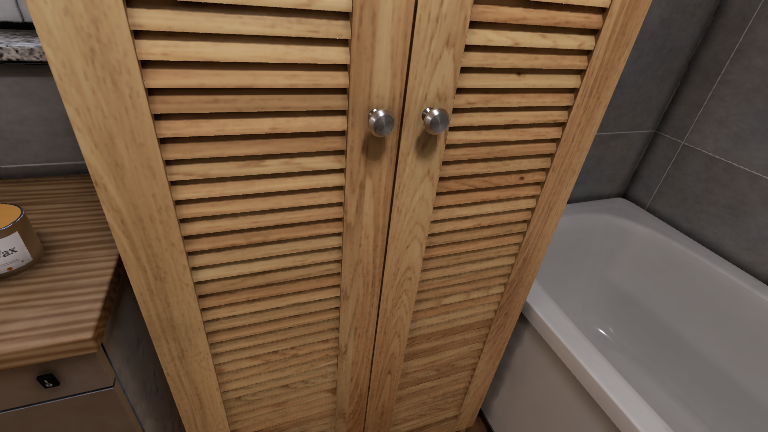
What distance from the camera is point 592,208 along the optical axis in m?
1.314

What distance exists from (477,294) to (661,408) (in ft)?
2.944

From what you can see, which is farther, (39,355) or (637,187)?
(637,187)

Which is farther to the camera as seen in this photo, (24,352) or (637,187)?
(637,187)

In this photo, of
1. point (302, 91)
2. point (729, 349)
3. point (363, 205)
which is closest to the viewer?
point (302, 91)

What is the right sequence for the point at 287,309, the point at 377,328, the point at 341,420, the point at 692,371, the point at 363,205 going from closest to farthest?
the point at 363,205
the point at 287,309
the point at 377,328
the point at 341,420
the point at 692,371

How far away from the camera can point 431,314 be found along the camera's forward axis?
742 mm

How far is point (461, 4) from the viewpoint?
16.88 inches

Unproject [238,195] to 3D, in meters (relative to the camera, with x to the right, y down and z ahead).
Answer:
(-0.183, -0.026, 0.476)

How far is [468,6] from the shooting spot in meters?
0.433

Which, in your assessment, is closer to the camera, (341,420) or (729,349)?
(341,420)

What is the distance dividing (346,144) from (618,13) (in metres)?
0.404

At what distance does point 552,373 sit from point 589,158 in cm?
72.9

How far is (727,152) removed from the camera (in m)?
1.096

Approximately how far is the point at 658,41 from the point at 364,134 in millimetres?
1075

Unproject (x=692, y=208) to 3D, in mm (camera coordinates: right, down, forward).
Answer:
(978, -24, 1199)

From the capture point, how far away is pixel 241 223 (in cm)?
49.1

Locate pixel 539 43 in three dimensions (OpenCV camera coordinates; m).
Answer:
(0.203, -0.225, 0.493)

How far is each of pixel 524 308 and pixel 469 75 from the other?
2.065 ft

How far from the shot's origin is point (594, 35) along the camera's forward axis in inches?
20.59

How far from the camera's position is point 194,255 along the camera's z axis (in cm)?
49.9

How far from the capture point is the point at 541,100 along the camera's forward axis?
1.792 feet

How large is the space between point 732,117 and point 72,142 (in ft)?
5.354
